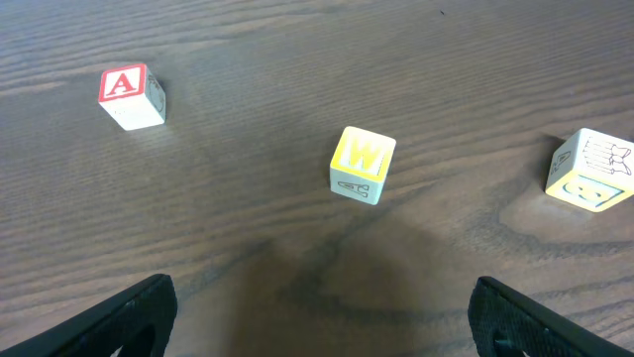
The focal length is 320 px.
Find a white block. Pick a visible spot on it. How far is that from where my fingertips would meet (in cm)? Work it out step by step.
Where the fingertips would meet: pixel (316, 293), depth ~ 9.5 cm
White block: pixel (131, 92), depth ~ 20.7 cm
Forward = object depth - fingertip depth = 20.7 - 9.5 = 11.2 cm
Right of the fingertips ~ -12.1 cm
Down from the fingertips ~ -9.0 cm
Distance = sqrt(forward**2 + right**2 + down**2) = sqrt(11.2**2 + (-12.1)**2 + (-9.0)**2) = 18.8 cm
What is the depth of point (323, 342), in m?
0.162
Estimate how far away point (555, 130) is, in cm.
21.3
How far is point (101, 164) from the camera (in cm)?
21.8
